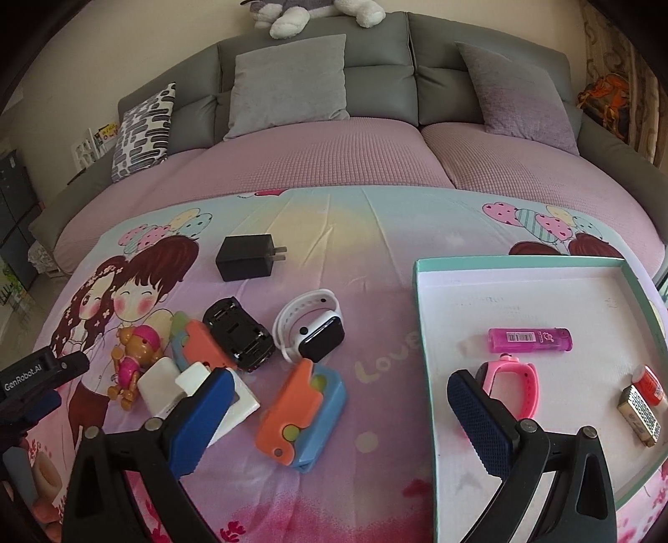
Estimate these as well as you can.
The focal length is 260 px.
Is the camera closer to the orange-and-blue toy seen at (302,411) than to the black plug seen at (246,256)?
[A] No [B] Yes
[B]
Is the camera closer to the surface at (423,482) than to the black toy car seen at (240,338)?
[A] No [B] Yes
[B]
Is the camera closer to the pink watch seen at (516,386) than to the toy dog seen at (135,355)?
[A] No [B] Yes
[B]
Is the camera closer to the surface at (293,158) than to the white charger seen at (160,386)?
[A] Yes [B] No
[B]
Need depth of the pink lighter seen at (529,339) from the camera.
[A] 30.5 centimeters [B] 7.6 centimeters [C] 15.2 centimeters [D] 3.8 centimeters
[C]
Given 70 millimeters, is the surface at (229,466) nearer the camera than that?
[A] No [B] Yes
[A]
